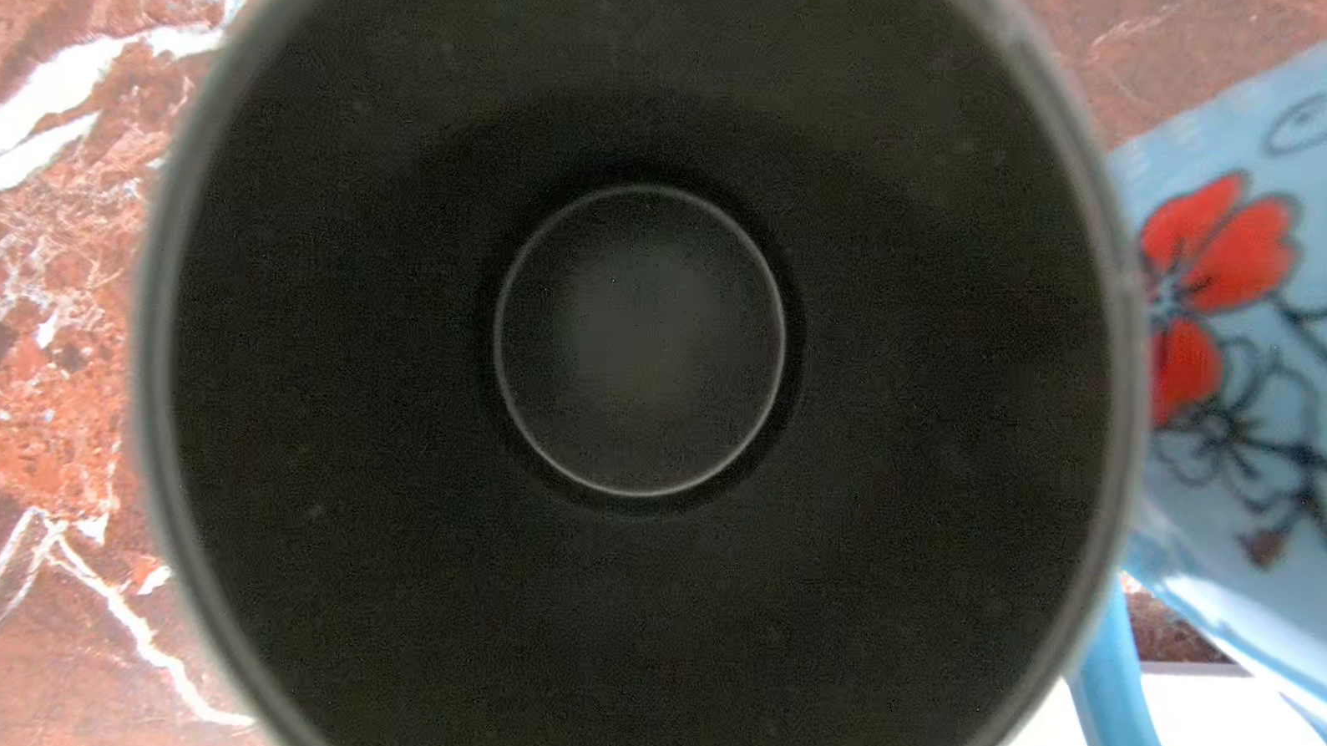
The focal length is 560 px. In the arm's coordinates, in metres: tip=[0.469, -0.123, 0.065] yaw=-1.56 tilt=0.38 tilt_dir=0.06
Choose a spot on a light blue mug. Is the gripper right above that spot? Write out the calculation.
Light blue mug: at (1276, 194)
Spot straight below the gripper: (628, 574)
Error right in the picture ≈ 0.064 m
Error up in the picture ≈ 0.070 m
Picture right, in the arm's axes = (cos(yaw), sin(yaw)) = (cos(-1.56), sin(-1.56)) = (0.011, -1.000)
Picture up, in the arm's axes = (-sin(yaw), cos(yaw)) = (1.000, 0.011)
Move = error right · picture right + error up · picture up = 0.064 · (0.011, -1.000) + 0.070 · (1.000, 0.011) = (0.071, -0.063) m
New position = tip + move = (0.469, -0.123) + (0.071, -0.063) = (0.540, -0.186) m
Distance to move = √(0.071² + (-0.063)²) = 0.095 m
Lined up (within 0.02 m)? 0.095 ≥ 0.02, so no
